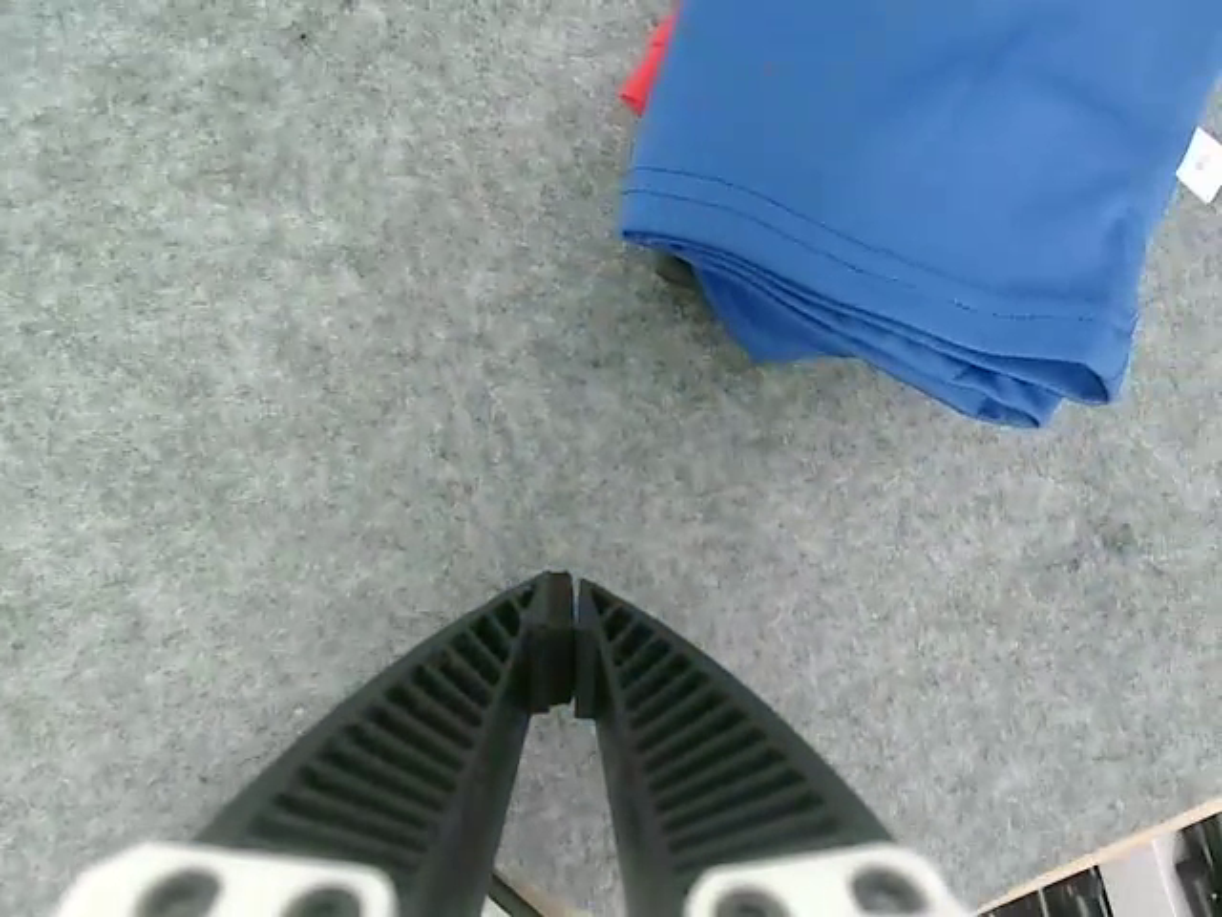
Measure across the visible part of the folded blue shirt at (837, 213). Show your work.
True span ≈ 14.8 cm
Endpoints: (621, 213), (1161, 213)
Span in the image = 1161 - 621 = 540 px
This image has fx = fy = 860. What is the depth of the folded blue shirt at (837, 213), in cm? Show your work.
Depth = focal length · true span / span in the image = 860 · 14.8 / 540 = 23.6 cm
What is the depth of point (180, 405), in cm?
25.7
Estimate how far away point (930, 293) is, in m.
0.237
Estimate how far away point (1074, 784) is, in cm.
30.5
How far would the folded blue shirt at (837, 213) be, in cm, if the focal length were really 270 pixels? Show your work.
Depth = focal length · true span / span in the image = 270 · 14.8 / 540 = 7.4 cm
